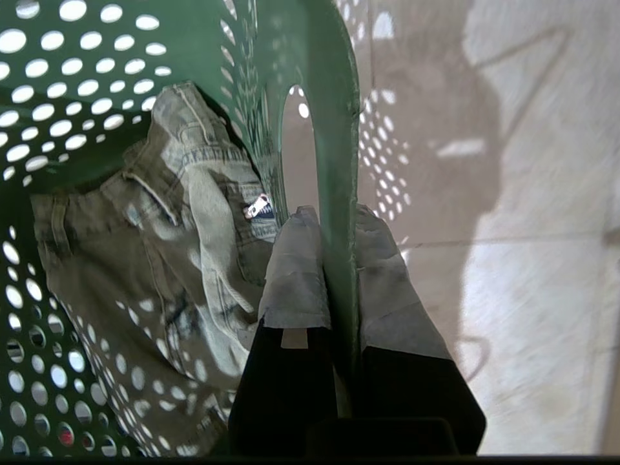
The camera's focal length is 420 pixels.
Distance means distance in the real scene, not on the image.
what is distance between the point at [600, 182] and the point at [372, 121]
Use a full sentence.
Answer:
Going straight from the point at [600, 182] to the point at [372, 121] covers 13.6 inches.
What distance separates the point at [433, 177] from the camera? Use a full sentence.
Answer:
Looking through the camera, the point at [433, 177] is about 24.5 inches away.
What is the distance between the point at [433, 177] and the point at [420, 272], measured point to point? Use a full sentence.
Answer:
distance from the point at [433, 177] to the point at [420, 272] is roughly 6.0 inches
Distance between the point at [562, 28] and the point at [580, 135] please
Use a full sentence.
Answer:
A string stretched from the point at [562, 28] to the point at [580, 135] would measure 5.8 inches.
